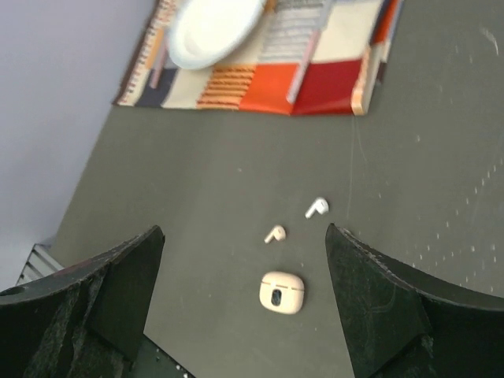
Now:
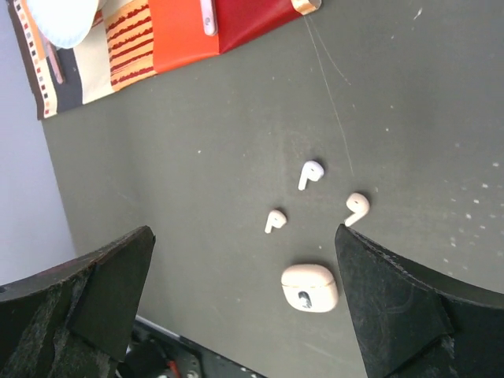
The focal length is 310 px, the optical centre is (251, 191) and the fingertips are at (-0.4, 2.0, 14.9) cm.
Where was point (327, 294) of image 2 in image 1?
[296, 297]
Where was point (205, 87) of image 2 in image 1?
[268, 130]
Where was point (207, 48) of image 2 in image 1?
[283, 108]
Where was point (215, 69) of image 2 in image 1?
[280, 123]
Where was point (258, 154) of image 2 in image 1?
[285, 185]
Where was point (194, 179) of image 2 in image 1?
[225, 187]
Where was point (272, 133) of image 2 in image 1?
[301, 174]
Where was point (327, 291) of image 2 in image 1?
[297, 295]
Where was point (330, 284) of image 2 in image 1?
[301, 290]
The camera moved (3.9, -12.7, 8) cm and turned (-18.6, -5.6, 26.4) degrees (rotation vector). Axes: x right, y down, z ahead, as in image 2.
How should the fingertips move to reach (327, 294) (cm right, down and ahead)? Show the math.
In image 1: (296, 297)
Lens distortion: small
With the camera's turn undone = (296, 297) rotated by (18.6, 5.6, -26.4) degrees = (343, 160)
Shift in y = 160 - 294 = -134 px
Pixels from centre = 160 - 191 = -31 px
Depth = (focal length × move down - pixels from centre × move ahead) / shift = (310 × (-12.7) - (-31) × 8) / (-134) = (-3937 - (-248)) / (-134) = -3689 / (-134) = 27.5 cm
Right of the camera = (x - centre x) × depth / focal length = (327 - 251) × 27.5 / 310 = 6.7 cm
Down from the camera = (y - centre y) × depth / focal length = (294 - 191) × 27.5 / 310 = 9.1 cm
From the fingertips = (right, down, depth) - fingertips = (6.7, 9.1, 27.5) - (-0.4, 2.0, 14.9) = (7.1, 7.1, 12.6) cm
Is that point where the fingertips would close? no
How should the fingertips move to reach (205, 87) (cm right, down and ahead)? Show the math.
In image 1: (268, 130)
Lens distortion: small
With the camera's turn undone = (268, 130) rotated by (18.6, 5.6, -26.4) degrees = (244, 8)
Shift in y = 8 - 87 = -79 px
Pixels from centre = 8 - 191 = -183 px
Depth = (focal length × move down - pixels from centre × move ahead) / shift = (310 × (-12.7) - (-183) × 8) / (-79) = (-3937 - (-1464)) / (-79) = -2473 / (-79) = 31.3 cm
Right of the camera ≈ -4.8 cm
Down from the camera ≈ -10.7 cm
From the fingertips = (right, down, depth) - fingertips = (-4.8, -10.7, 31.3) - (-0.4, 2.0, 14.9) = (-4.4, -12.7, 16.4) cm
Is that point where the fingertips would close? no
